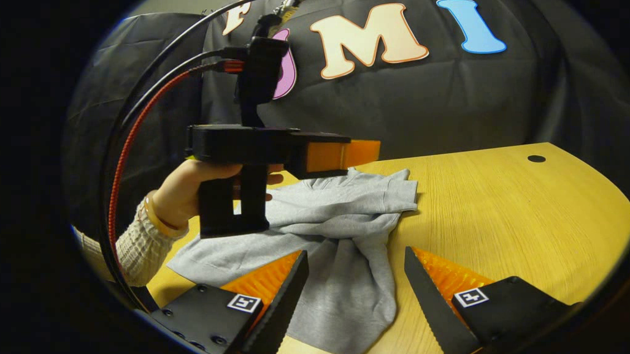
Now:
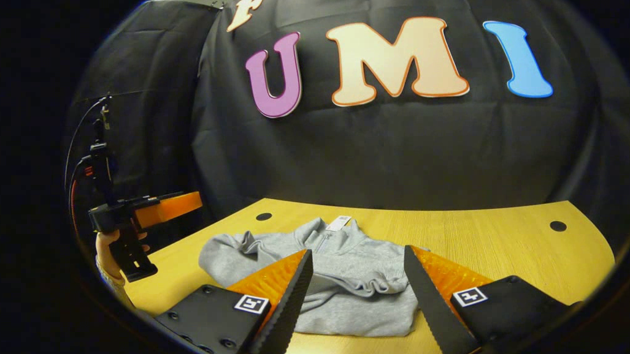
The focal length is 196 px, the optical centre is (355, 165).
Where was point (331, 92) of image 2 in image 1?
[320, 70]
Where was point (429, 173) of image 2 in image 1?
[406, 123]
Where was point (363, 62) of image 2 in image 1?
[341, 45]
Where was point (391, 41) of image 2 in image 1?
[362, 26]
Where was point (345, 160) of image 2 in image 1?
[337, 121]
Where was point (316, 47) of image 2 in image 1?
[303, 38]
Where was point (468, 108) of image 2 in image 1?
[430, 67]
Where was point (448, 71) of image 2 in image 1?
[409, 42]
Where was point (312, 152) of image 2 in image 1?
[311, 120]
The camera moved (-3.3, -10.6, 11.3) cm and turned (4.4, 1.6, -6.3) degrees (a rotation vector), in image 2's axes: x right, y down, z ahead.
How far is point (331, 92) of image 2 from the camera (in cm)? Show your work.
In image 1: (320, 70)
Lens distortion: too large to triangulate
Estimated depth ≈ 49.9 cm
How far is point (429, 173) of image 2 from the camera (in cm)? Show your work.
In image 1: (406, 123)
Lens distortion: too large to triangulate
Estimated depth ≈ 46.9 cm
